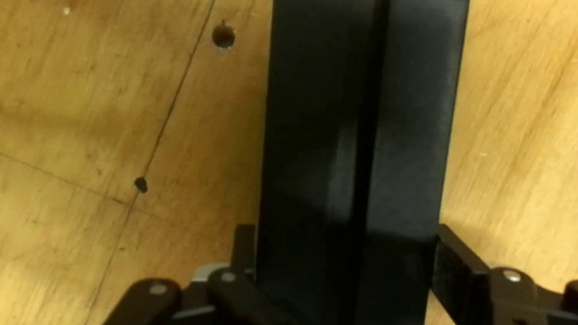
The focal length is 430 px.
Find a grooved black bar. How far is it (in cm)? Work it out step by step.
Position in the image: (426, 17)
Edge pixels: (373, 159), (445, 165)
Span in the image = √((445 − 373)² + (165 − 159)²) = 72 px
Real span ≈ 2.5 cm
Depth = focal length × real span / span in the image = 430 × 2.5 / 72 = 14.9 cm
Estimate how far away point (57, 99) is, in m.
0.179
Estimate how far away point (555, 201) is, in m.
0.183
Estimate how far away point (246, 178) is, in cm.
18.2
